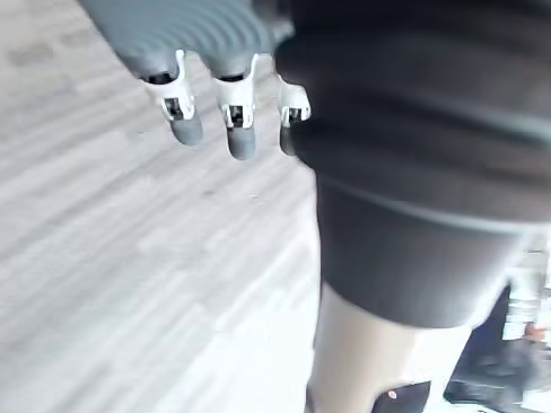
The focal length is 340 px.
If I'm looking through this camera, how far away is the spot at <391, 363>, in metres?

0.088m

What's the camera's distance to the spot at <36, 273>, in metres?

0.600m

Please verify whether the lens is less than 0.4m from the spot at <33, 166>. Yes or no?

No

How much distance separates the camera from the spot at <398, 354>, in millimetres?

86mm

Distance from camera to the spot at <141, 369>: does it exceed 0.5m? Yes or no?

Yes

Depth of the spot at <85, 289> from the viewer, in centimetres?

67.4cm

